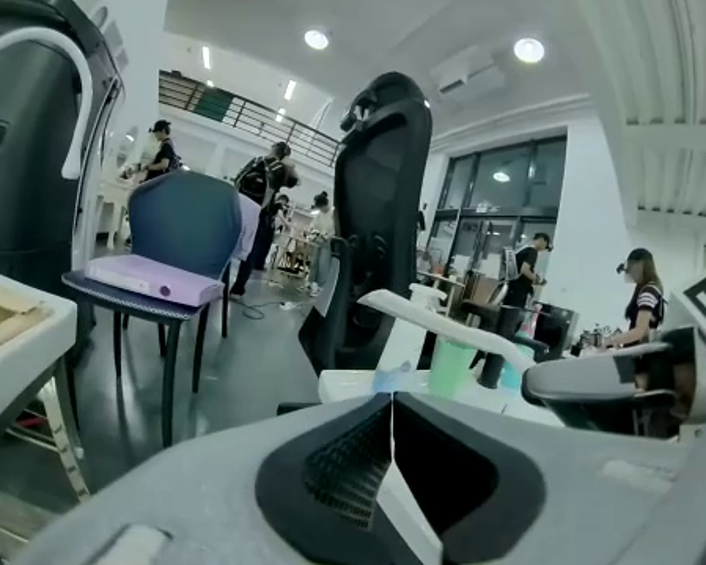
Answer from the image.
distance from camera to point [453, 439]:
6.4 cm
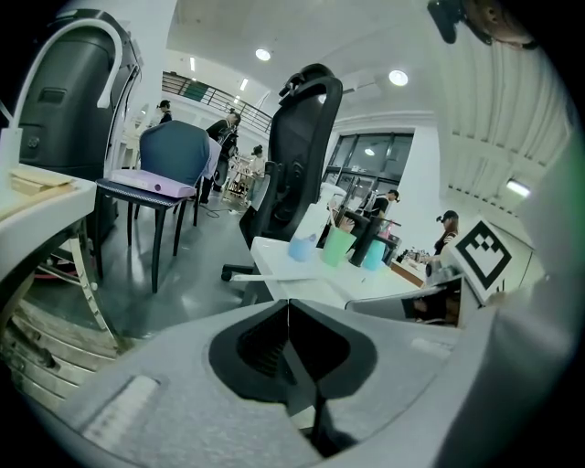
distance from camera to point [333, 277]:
28.4 cm
